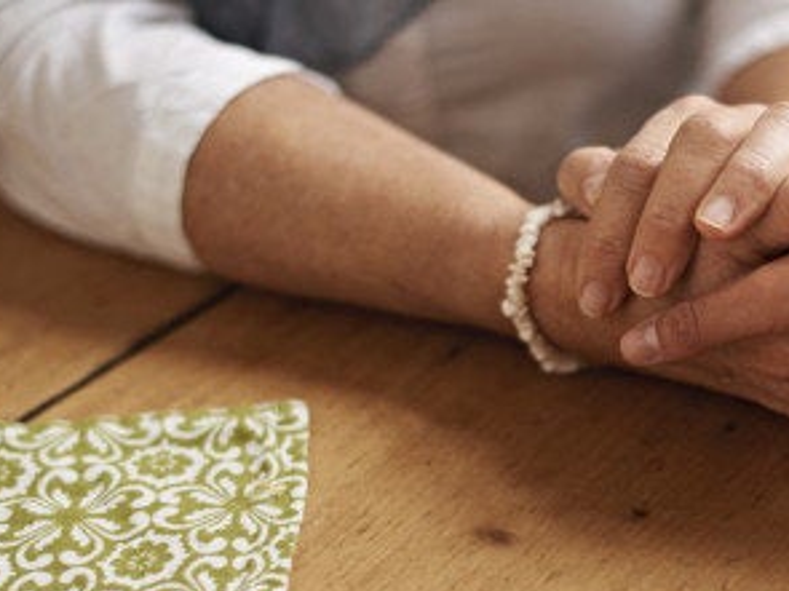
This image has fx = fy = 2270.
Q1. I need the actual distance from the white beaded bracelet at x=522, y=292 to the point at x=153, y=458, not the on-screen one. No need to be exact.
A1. Roughly 16 centimeters.

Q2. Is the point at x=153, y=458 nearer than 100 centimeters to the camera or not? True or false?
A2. true

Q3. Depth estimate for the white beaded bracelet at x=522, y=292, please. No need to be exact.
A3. Somewhere near 89 centimeters.

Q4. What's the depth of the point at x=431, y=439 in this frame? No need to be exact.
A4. Estimated at 85 centimeters.

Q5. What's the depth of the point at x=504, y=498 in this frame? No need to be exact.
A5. Looks like 82 centimeters.

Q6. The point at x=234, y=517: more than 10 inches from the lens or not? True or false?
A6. true

